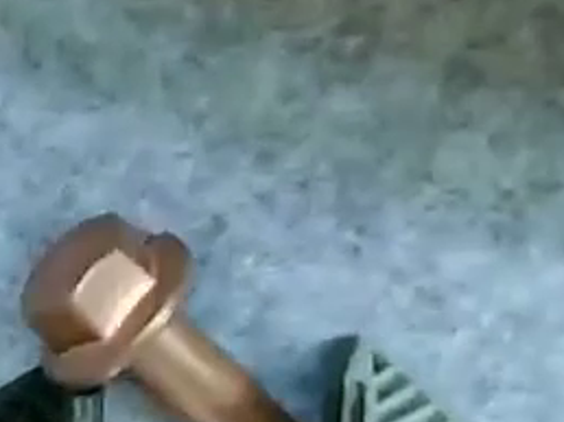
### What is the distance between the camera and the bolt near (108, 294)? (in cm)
10.1 cm.

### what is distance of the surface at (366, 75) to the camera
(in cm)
10.4 cm.

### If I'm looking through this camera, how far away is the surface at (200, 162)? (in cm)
10.7 cm.

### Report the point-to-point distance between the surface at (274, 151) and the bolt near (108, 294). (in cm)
2.4 cm.

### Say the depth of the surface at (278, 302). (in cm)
11.5 cm.

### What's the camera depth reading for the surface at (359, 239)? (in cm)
11.2 cm.

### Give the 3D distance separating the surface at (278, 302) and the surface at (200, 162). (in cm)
2.0 cm.

